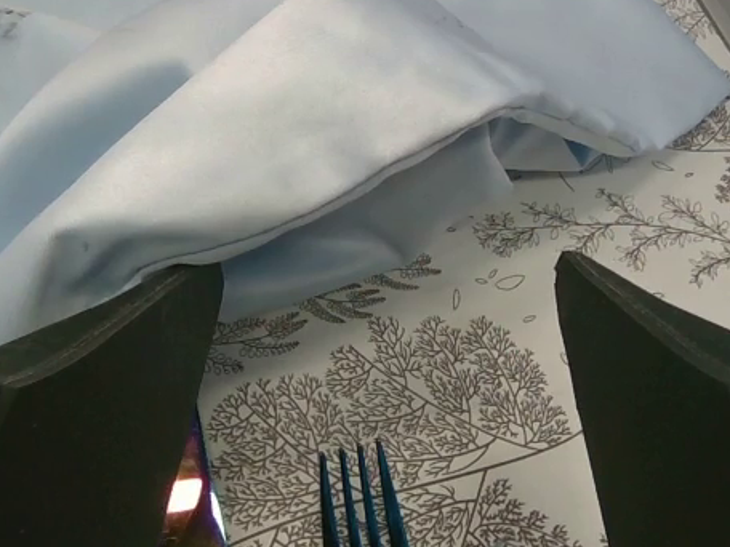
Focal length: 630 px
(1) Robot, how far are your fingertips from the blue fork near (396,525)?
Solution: 7.8 cm
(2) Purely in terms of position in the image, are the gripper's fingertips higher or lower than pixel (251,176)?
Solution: lower
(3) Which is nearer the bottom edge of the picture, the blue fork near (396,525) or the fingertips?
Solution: the blue fork near (396,525)
